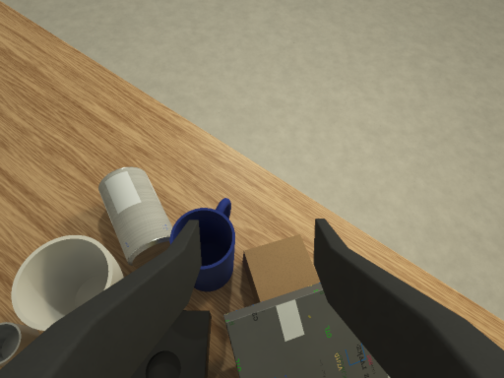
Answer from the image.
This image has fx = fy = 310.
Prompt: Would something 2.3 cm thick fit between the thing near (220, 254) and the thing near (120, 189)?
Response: nope

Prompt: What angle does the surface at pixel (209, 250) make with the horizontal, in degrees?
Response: 0°

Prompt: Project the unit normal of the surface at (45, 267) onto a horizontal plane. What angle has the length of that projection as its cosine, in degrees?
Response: 4°

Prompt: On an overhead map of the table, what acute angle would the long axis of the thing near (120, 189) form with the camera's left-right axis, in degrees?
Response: 60°

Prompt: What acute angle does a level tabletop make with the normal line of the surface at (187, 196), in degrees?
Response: 90°

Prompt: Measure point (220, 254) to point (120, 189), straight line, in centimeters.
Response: 15.5 cm

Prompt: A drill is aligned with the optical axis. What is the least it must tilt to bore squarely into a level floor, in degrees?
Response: 30°

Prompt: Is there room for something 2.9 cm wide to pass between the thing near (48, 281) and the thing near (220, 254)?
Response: yep

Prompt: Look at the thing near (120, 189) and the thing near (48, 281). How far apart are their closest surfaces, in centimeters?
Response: 1.0 cm

